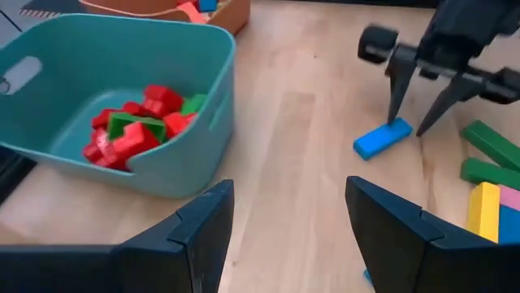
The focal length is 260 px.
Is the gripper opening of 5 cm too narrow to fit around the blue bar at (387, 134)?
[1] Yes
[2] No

2

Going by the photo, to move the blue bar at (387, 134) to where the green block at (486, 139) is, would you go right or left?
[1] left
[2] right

2

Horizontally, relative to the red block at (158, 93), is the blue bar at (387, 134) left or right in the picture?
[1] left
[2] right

2

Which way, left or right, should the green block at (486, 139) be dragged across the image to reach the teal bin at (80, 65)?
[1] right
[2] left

2

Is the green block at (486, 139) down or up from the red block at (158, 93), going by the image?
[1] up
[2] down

2

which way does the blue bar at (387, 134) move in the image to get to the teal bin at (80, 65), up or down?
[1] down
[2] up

2

